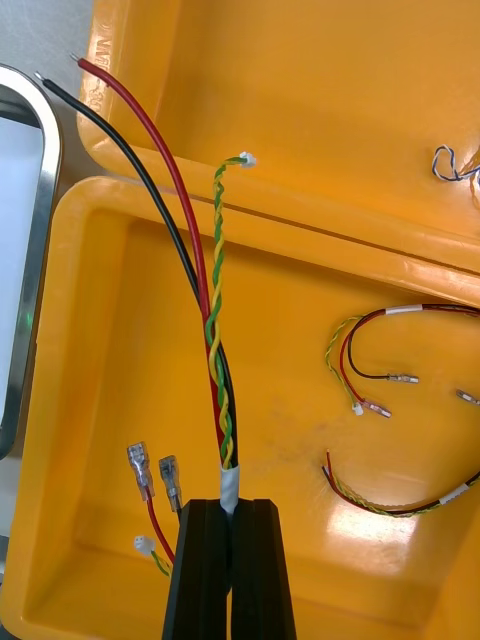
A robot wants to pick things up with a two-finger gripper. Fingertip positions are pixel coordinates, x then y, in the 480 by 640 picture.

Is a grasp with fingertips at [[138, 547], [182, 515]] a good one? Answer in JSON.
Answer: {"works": true}

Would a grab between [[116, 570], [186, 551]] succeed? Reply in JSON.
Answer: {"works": false, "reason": "blocked"}

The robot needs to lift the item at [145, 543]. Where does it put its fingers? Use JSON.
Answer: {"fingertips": [[126, 539], [187, 526]]}

